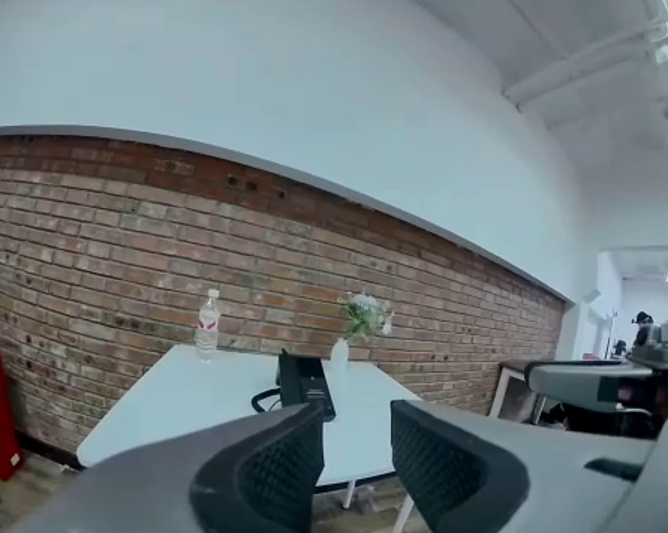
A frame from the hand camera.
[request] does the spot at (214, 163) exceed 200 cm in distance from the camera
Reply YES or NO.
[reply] NO.
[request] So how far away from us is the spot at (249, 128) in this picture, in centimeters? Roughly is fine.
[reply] Approximately 71 cm.
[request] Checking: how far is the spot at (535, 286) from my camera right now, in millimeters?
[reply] Approximately 1529 mm.
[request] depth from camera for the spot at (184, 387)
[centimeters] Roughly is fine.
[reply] Approximately 47 cm.
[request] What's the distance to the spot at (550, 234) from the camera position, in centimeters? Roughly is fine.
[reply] Approximately 140 cm.
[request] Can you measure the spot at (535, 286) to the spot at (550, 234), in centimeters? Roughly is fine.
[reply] Approximately 47 cm.
